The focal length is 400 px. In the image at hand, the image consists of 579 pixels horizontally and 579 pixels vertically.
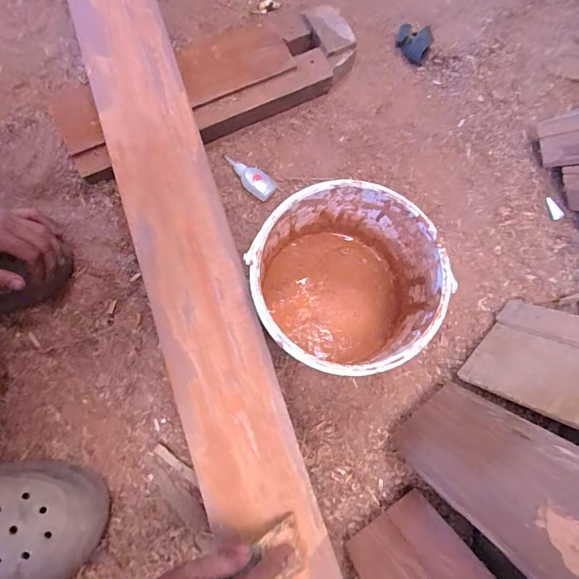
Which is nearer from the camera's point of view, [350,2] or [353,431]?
[353,431]

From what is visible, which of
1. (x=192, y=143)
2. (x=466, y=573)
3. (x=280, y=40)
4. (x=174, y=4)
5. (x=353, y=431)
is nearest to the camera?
(x=466, y=573)

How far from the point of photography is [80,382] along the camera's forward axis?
502mm

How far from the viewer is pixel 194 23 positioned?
62.9 centimetres

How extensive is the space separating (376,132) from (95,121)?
1.317 feet

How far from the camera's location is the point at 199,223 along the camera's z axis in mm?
442

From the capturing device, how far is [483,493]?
0.369 m

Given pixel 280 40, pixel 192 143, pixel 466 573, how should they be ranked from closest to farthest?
pixel 466 573 < pixel 192 143 < pixel 280 40

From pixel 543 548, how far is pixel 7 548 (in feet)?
1.567

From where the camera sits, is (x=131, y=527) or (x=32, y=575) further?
(x=131, y=527)

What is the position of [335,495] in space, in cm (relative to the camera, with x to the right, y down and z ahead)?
(5.5, 24.7, 49.7)

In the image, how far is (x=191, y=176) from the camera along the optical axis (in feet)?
1.455

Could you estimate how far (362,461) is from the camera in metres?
0.509

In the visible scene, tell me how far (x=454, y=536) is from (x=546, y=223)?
0.437 meters

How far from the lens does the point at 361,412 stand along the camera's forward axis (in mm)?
523

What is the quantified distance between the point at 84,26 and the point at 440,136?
19.97 inches

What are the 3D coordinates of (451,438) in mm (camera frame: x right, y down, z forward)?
(174, 158, 439)

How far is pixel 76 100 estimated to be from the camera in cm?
55.6

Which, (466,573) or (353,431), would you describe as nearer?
(466,573)

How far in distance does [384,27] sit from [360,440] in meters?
0.650

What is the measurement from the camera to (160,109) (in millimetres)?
458

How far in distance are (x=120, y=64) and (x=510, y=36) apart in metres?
0.620

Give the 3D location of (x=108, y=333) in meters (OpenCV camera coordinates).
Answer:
(-0.234, 0.055, 0.519)
